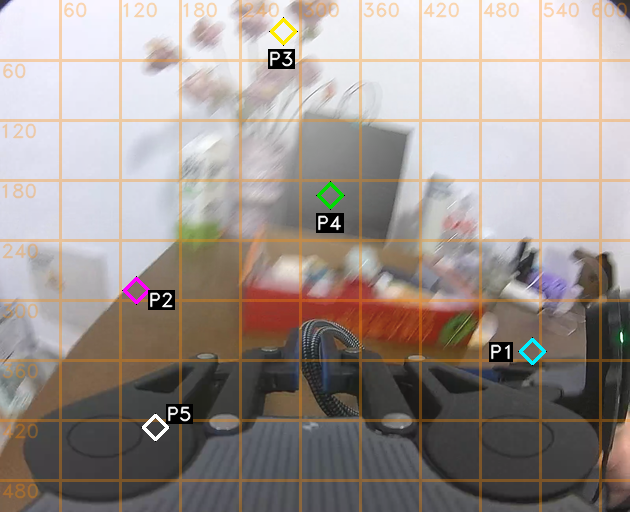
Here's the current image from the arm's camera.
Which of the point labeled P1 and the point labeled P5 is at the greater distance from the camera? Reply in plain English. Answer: The point labeled P1 is further.
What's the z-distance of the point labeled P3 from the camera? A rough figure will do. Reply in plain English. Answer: It's roughly 0.58m from the lens.
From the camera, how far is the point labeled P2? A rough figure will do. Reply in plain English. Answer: 0.37m, roughly.
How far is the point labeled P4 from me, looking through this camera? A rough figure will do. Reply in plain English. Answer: The point labeled P4 sits about 0.65m away.
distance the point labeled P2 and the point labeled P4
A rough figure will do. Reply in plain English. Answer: They're about 0.45m apart.
